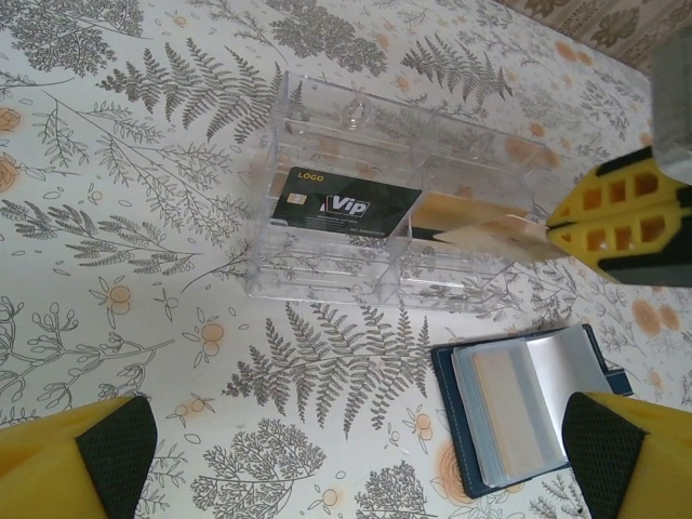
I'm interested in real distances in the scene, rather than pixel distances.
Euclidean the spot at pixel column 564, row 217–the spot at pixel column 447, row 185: 9.7 cm
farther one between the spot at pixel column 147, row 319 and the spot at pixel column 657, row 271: the spot at pixel column 147, row 319
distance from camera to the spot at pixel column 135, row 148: 28.7 cm
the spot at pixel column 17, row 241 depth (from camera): 23.6 cm
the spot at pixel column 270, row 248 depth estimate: 29.8 cm
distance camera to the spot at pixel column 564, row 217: 20.5 cm
